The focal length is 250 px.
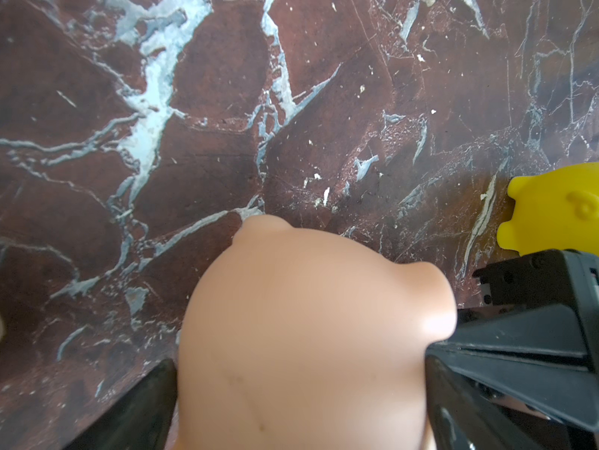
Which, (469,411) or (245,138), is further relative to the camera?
(245,138)

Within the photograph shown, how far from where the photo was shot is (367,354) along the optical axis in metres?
0.084

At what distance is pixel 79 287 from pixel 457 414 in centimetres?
16.3

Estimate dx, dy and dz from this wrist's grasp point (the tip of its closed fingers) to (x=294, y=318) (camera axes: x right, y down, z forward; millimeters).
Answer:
(-1, -22, -13)

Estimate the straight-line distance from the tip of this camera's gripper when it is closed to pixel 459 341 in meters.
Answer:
0.074

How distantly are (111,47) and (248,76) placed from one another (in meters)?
0.066

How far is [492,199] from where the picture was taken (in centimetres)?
26.0

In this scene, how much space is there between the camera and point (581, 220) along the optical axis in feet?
0.650

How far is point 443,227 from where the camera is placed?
0.231 m

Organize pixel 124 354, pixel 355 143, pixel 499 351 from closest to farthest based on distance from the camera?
pixel 499 351, pixel 124 354, pixel 355 143

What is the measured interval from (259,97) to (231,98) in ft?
0.054

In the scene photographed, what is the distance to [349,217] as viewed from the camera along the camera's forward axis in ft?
0.611

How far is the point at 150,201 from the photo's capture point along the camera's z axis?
0.433ft

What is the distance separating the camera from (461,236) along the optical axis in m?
0.243

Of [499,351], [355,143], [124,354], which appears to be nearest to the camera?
[499,351]

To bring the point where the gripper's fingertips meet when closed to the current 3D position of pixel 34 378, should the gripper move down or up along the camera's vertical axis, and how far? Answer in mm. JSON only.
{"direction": "down", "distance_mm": 18}

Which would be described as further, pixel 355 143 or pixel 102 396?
pixel 355 143

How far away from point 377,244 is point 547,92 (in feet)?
0.927

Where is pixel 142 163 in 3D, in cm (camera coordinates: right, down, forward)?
(-8.1, -3.0, 12.9)

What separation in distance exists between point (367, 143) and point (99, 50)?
0.163 meters

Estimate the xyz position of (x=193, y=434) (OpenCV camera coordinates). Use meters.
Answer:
(-0.034, 0.063, 0.081)

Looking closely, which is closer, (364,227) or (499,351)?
(499,351)

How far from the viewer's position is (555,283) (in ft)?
0.415

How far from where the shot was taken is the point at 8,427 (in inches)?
4.55

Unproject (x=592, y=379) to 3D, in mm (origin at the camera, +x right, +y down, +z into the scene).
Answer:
(121, 60, 105)

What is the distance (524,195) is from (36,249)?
36.9cm

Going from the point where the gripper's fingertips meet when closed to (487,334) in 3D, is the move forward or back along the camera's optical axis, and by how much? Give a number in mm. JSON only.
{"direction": "forward", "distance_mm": 18}
